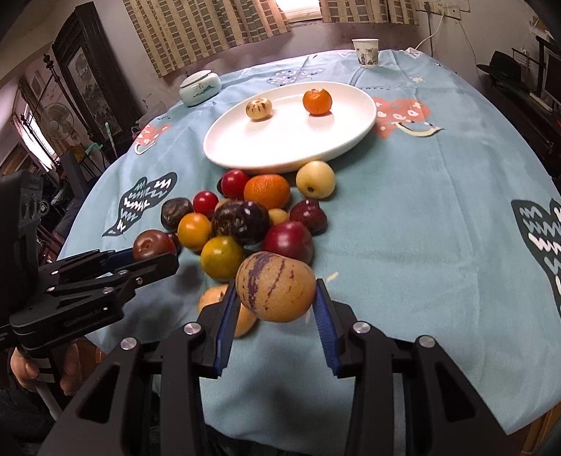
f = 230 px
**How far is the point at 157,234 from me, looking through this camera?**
It's roughly 7in from the lens.

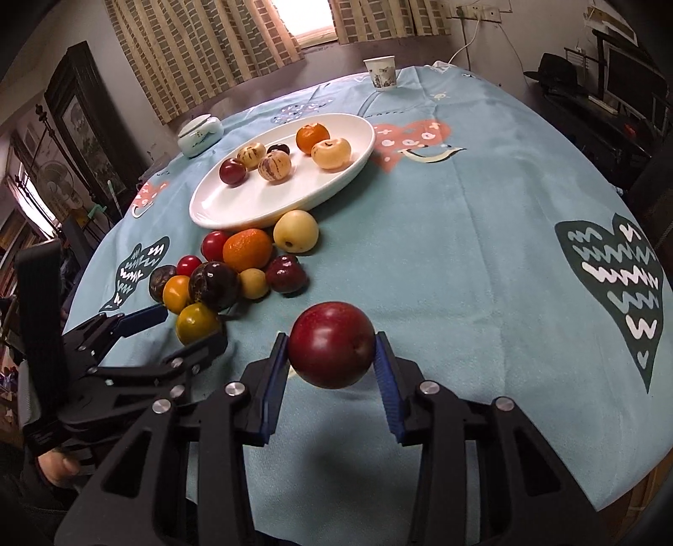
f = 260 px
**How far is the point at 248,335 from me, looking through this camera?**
It's roughly 7in from the lens.

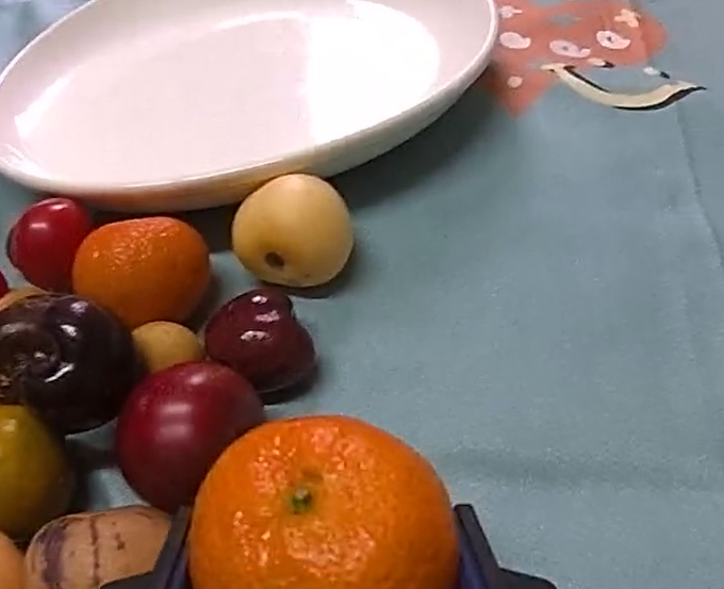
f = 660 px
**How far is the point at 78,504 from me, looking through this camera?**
It's roughly 7in from the lens.

